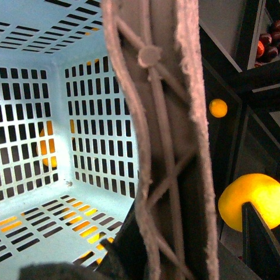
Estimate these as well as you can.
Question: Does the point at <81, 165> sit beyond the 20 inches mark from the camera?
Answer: no

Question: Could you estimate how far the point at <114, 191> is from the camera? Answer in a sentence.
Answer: The z-distance from the camera to the point at <114, 191> is 12 inches.

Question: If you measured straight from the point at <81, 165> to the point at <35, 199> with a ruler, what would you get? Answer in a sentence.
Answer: The direct distance between the point at <81, 165> and the point at <35, 199> works out to 3 inches.

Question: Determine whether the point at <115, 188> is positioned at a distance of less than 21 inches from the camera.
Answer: yes

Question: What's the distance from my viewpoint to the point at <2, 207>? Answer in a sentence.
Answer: The point at <2, 207> appears at a camera distance of 11 inches.

